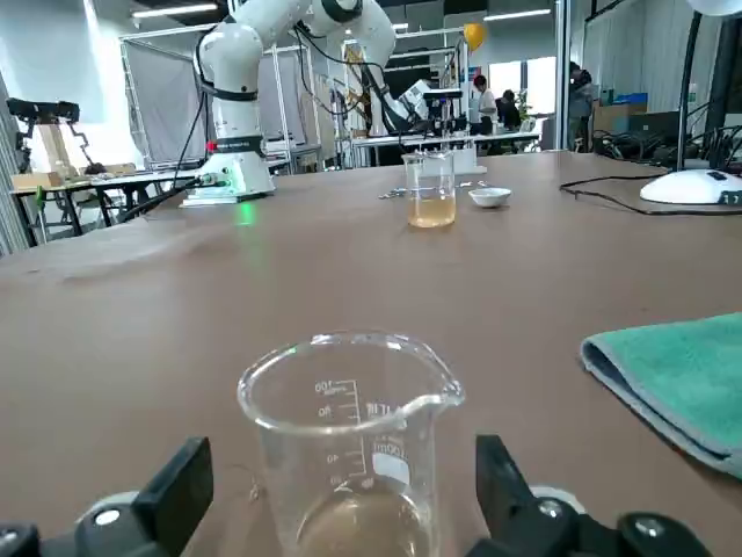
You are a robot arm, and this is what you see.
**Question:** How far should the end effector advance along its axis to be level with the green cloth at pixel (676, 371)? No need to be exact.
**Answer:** 7 cm

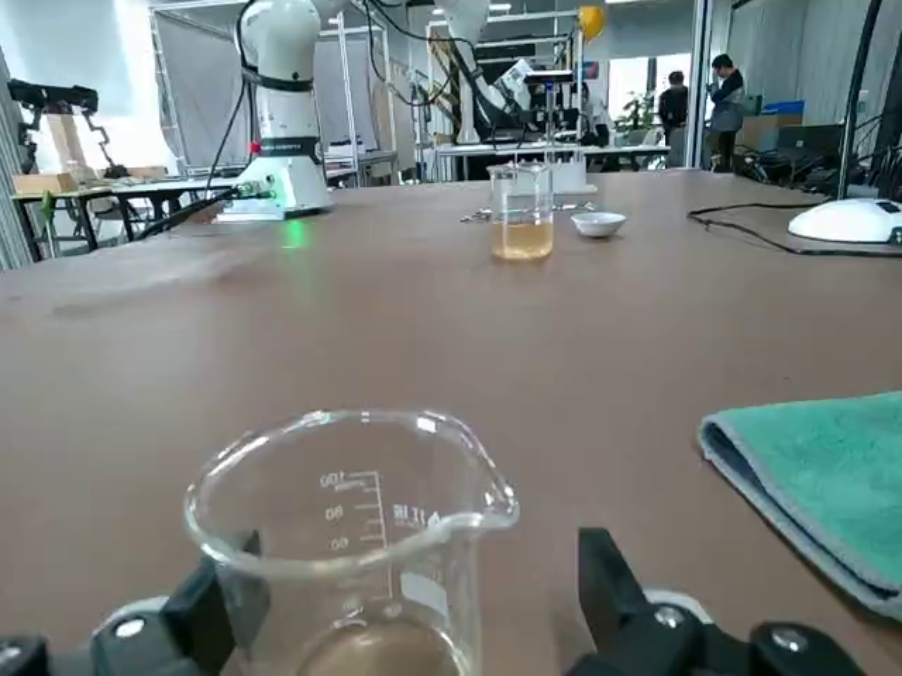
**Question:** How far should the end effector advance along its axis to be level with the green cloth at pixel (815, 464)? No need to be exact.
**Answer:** 5 cm

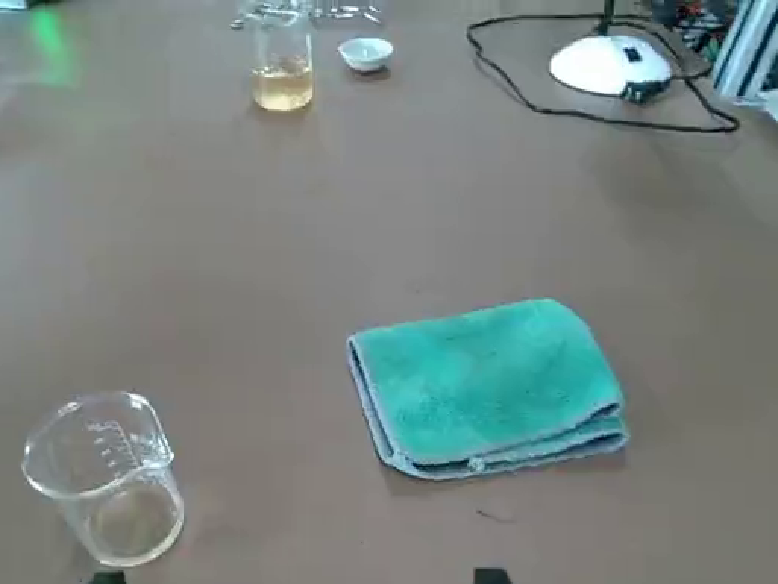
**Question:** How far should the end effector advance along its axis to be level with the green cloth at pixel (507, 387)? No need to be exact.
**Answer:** 20 cm

